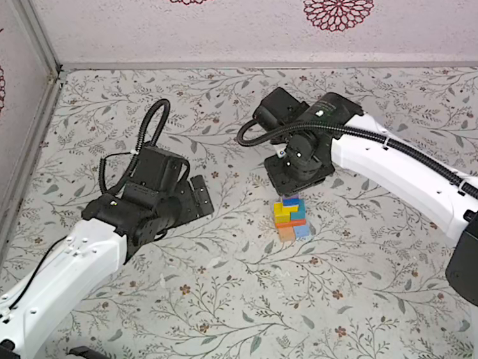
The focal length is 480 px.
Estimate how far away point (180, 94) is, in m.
1.180
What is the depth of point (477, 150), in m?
1.073
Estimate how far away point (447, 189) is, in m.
0.516
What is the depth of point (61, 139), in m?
1.090
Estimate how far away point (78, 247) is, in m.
0.537
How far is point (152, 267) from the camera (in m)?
0.905
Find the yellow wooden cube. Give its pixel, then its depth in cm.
(279, 207), 89.7 cm
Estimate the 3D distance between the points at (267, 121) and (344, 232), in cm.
38.1
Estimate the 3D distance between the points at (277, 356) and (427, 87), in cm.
73.6
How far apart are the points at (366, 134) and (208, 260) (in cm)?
48.1
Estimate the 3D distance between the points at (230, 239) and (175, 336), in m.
0.198
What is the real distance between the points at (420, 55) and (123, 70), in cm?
78.9
